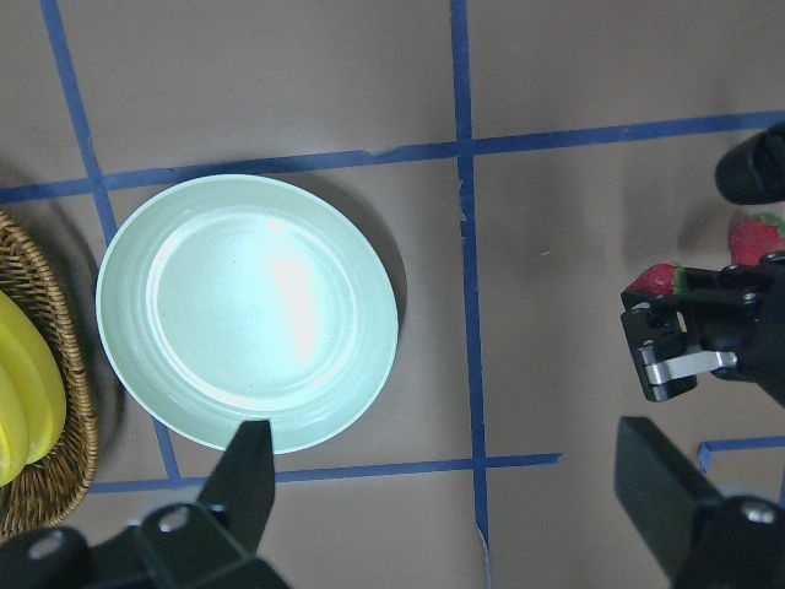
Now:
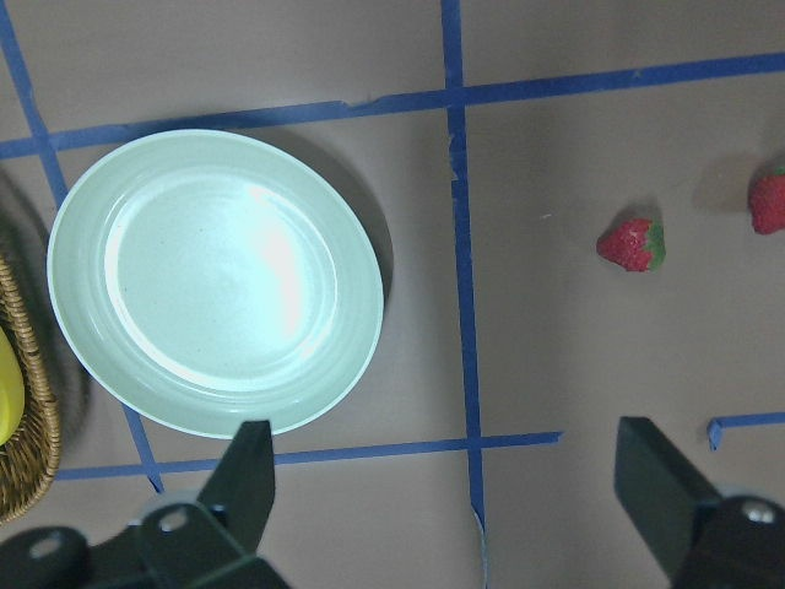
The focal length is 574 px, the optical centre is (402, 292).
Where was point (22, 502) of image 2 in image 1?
[58, 512]
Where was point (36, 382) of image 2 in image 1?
[79, 398]
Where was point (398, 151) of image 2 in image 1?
[413, 194]
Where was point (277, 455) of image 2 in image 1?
[295, 471]
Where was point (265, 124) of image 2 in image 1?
[296, 170]
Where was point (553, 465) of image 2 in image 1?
[553, 485]
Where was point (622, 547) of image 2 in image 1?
[619, 567]
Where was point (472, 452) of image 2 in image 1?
[478, 471]
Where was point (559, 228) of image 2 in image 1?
[558, 265]
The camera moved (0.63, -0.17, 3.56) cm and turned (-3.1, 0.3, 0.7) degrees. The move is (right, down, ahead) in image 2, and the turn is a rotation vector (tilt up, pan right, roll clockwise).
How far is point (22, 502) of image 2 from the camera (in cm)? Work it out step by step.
In image 1: (58, 512)
Lens distortion: small
Corrected for the turn = (58, 512) rotated by (3.1, -0.3, -0.7) degrees = (63, 482)
Disparity in x = 63 - 22 = 41 px
Pixels from centre = 63 - 402 = -339 px
Depth = (focal length × move right - pixels from centre × move ahead) / disparity = (574 × 0.63 - (-339) × 3.56) / 41 = (361.62 - (-1206.84)) / 41 = 1568.46 / 41 = 38.3 cm
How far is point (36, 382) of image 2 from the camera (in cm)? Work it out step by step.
In image 1: (79, 398)
Lens distortion: small
Corrected for the turn = (79, 398) rotated by (3.1, -0.3, -0.7) degrees = (79, 370)
Disparity in x = 79 - 36 = 43 px
Pixels from centre = 79 - 402 = -323 px
Depth = (focal length × move right - pixels from centre × move ahead) / disparity = (574 × 0.63 - (-323) × 3.56) / 43 = (361.62 - (-1149.88)) / 43 = 1511.5 / 43 = 35.2 cm
